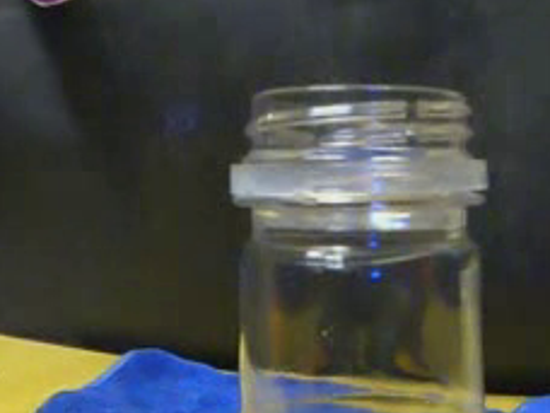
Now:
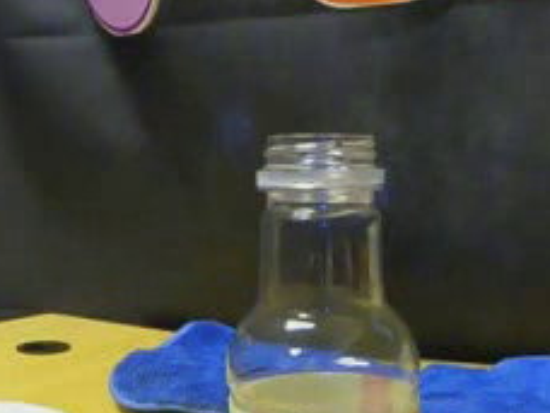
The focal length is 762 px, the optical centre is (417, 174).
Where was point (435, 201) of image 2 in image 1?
hidden
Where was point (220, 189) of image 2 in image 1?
[166, 188]
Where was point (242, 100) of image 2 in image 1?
[189, 80]
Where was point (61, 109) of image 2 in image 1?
out of view
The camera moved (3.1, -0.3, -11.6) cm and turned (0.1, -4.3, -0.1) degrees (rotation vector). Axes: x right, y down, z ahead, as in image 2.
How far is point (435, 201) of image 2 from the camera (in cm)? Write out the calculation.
Same point in image 1: hidden, so can't triangulate
Estimated depth ~ 62.0 cm
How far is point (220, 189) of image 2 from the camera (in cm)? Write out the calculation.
Same point in image 1: (166, 188)
Lens distortion: too large to triangulate
Estimated depth ~ 70.9 cm
